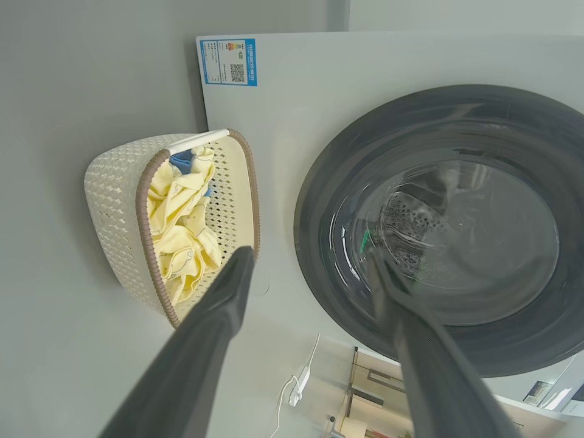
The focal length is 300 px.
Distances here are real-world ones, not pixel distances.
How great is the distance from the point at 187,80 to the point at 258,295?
46.6cm

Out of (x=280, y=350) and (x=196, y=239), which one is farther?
(x=280, y=350)

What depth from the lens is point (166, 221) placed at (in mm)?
450

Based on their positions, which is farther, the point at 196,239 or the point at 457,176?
the point at 196,239

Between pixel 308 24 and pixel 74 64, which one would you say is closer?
pixel 74 64

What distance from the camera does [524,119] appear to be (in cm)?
31.0

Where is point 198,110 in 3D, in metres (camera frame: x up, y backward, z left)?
(0.198, -0.551, 0.172)

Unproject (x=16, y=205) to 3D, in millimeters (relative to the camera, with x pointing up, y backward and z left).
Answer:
(15, -340, 309)

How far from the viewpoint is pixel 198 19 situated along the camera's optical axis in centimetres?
50.4

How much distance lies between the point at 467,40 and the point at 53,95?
48.3 cm

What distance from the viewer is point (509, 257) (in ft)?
1.41

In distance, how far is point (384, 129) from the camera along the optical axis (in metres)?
0.38

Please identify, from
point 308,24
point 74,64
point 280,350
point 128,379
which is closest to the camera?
point 74,64

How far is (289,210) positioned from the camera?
544 mm

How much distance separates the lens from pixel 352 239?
50.9cm

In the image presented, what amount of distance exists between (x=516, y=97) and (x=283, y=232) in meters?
0.41

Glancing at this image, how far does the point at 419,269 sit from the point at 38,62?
601mm

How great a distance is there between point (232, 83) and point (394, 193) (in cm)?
31.2

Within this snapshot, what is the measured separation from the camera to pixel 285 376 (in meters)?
1.34

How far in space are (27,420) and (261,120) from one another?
52.6cm

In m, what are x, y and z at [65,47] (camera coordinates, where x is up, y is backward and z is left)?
(0.200, -0.344, 0.264)

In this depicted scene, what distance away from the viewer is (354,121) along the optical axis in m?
0.39

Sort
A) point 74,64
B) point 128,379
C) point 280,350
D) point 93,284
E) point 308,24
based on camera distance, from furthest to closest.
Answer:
point 280,350 > point 308,24 > point 128,379 > point 93,284 > point 74,64
